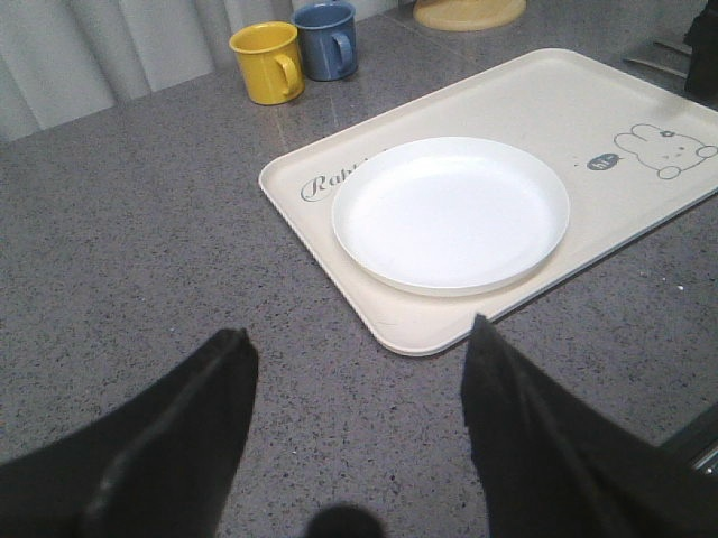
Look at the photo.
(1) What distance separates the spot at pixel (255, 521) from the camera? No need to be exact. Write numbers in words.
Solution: twenty-nine centimetres
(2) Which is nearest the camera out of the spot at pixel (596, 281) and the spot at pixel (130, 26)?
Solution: the spot at pixel (596, 281)
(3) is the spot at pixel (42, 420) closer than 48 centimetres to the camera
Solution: yes
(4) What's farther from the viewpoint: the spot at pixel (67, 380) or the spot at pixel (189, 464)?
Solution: the spot at pixel (67, 380)
